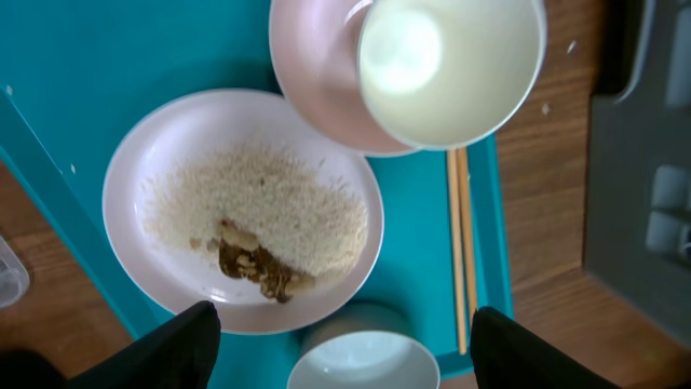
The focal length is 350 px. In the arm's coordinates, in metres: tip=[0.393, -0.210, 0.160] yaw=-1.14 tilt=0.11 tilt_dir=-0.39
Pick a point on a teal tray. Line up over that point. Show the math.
Teal tray: at (106, 57)
Where the gripper would land: (327, 159)
Error right in the image ≈ -0.134 m
Error up in the image ≈ 0.064 m
Image right, in the arm's axes = (cos(yaw), sin(yaw)) = (cos(-1.14), sin(-1.14)) = (0.418, -0.909)
Image up, in the arm's axes = (-sin(yaw), cos(yaw)) = (0.909, 0.418)
Move = error right * image right + error up * image up = -0.134 * (0.418, -0.909) + 0.064 * (0.909, 0.418) = (0.002, 0.149) m
Goal = tip + move = (0.393, -0.210) + (0.002, 0.149) = (0.395, -0.061) m
Length of the move = sqrt(0.002^2 + 0.149^2) = 0.149 m
Lined up before the move (within 0.02 m)? 0.149 >= 0.02, so no
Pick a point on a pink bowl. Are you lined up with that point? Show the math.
Pink bowl: at (315, 26)
Where the gripper would land: (327, 159)
Error right in the image ≈ -0.007 m
Error up in the image ≈ 0.081 m
Image right, in the arm's axes = (cos(yaw), sin(yaw)) = (cos(-1.14), sin(-1.14)) = (0.418, -0.909)
Image up, in the arm's axes = (-sin(yaw), cos(yaw)) = (0.909, 0.418)
Move = error right * image right + error up * image up = -0.007 * (0.418, -0.909) + 0.081 * (0.909, 0.418) = (0.071, 0.040) m
Goal = tip + move = (0.393, -0.210) + (0.071, 0.040) = (0.464, -0.170) m
Length of the move = sqrt(0.071^2 + 0.040^2) = 0.081 m
Lined up (within 0.02 m)? 0.081 >= 0.02, so no
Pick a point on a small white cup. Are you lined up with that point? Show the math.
Small white cup: at (451, 52)
Where the gripper would land: (327, 159)
Error right in the image ≈ 0.070 m
Error up in the image ≈ 0.069 m
Image right, in the arm's axes = (cos(yaw), sin(yaw)) = (cos(-1.14), sin(-1.14)) = (0.418, -0.909)
Image up, in the arm's axes = (-sin(yaw), cos(yaw)) = (0.909, 0.418)
Move = error right * image right + error up * image up = 0.070 * (0.418, -0.909) + 0.069 * (0.909, 0.418) = (0.092, -0.035) m
Goal = tip + move = (0.393, -0.210) + (0.092, -0.035) = (0.485, -0.245) m
Length of the move = sqrt(0.092^2 + (-0.035)^2) = 0.098 m
Lined up (within 0.02 m)? 0.098 >= 0.02, so no
